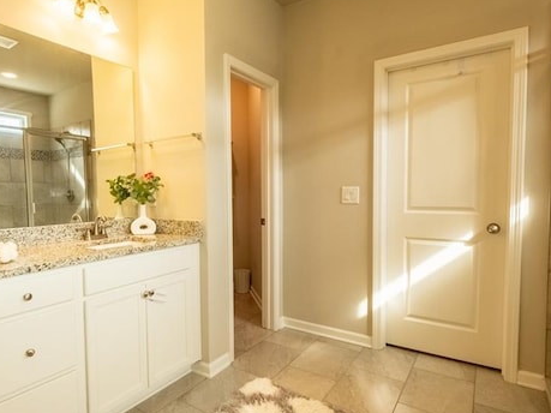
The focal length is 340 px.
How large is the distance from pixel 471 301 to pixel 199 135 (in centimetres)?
204

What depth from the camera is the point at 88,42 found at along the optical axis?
2.06 meters

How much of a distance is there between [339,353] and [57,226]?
6.79 feet

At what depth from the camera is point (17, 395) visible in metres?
1.20

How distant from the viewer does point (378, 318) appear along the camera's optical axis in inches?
102

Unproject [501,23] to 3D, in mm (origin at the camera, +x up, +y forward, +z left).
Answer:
(1064, 2210, -1293)

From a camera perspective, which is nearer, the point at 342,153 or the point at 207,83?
the point at 207,83

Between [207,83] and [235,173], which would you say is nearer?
[207,83]

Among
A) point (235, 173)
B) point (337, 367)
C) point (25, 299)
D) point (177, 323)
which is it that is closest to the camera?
point (25, 299)

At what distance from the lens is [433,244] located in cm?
247

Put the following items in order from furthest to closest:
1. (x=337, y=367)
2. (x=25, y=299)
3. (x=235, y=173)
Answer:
(x=235, y=173), (x=337, y=367), (x=25, y=299)

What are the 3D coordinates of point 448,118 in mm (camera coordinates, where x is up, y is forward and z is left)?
(568, 2399, -1098)

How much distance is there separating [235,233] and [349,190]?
191 centimetres

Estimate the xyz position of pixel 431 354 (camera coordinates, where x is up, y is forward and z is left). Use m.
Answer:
(-1.03, 2.52, -1.06)

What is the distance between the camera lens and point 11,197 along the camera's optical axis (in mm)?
1677

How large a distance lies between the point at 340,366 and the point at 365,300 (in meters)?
0.54

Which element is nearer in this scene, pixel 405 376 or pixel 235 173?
pixel 405 376

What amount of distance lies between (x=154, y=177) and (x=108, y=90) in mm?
659

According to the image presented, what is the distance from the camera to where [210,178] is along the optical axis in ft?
7.03

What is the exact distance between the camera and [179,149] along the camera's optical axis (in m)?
2.20

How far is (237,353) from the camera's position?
2443 millimetres

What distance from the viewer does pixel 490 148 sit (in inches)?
90.3

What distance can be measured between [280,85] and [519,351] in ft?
7.91
